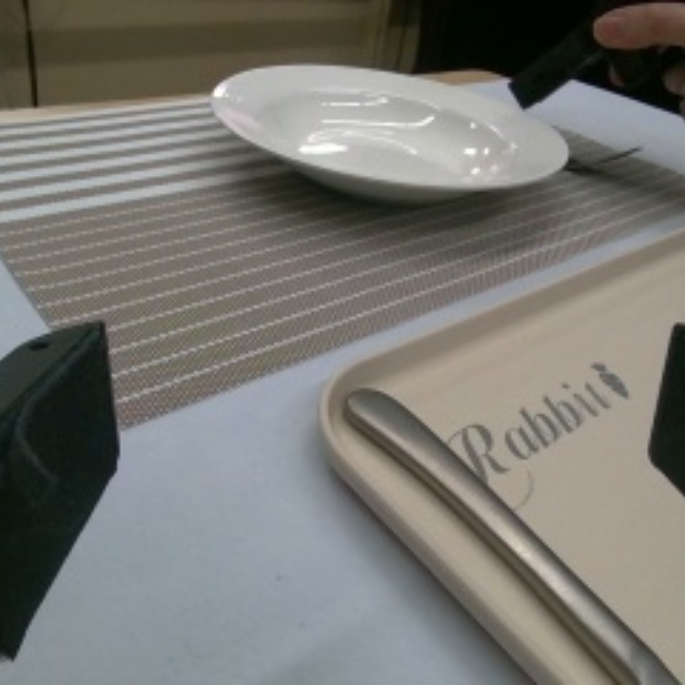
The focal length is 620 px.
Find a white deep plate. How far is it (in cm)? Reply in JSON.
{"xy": [386, 129], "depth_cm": 43.2}
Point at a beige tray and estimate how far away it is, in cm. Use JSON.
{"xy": [386, 375], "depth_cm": 22.0}
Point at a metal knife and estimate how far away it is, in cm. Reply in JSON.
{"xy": [492, 538], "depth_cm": 16.7}
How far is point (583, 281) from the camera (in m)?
0.286
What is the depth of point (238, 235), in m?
0.303
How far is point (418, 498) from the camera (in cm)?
17.9
